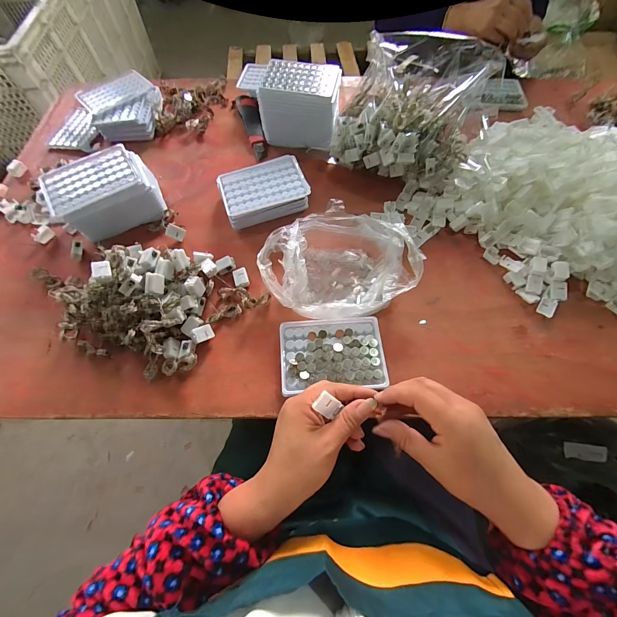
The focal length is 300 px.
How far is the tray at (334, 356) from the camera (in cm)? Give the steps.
Edge pixels: (280, 356), (384, 356)
True size ≈ 13.5 cm
Apparent size = 384 − 280 = 104 px
Distance from the camera = focal length × true size / apparent size = 300 × 13.5 / 104 = 38.9 cm
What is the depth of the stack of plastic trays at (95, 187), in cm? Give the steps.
Edge pixels: (49, 215), (154, 176)
True size ≈ 17.7 cm
Apparent size = √((154 − 49)² + (215 − 176)²) = 112 px
Distance from the camera = focal length × true size / apparent size = 300 × 17.7 / 112 = 47.4 cm
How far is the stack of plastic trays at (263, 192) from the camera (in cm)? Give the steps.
Edge pixels: (225, 209), (308, 184)
True size ≈ 14.3 cm
Apparent size = √((308 − 225)² + (209 − 184)²) = 87 px
Distance from the camera = focal length × true size / apparent size = 300 × 14.3 / 87 = 49.3 cm
